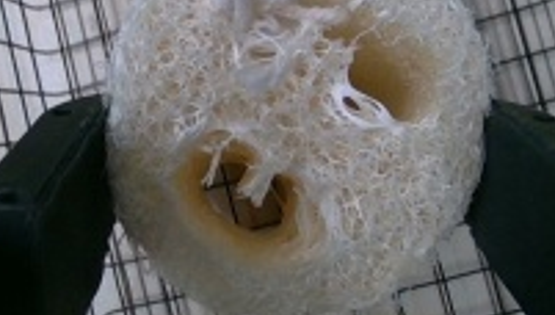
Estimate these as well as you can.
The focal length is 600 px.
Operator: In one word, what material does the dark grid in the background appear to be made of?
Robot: Metal
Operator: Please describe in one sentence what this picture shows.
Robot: A pale, fibrous loofah slice with open holes is positioned between two dark gripper fingers, above a black wire grid on a light background.
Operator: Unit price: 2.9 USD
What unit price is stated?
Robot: 2.9 USD
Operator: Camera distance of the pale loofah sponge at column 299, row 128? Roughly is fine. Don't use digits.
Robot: Eight centimetres
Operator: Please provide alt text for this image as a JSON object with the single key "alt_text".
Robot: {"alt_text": "Close-up of a pale, fibrous loofah slice between two dark gripper fingers, with a black wire grid behind it."}
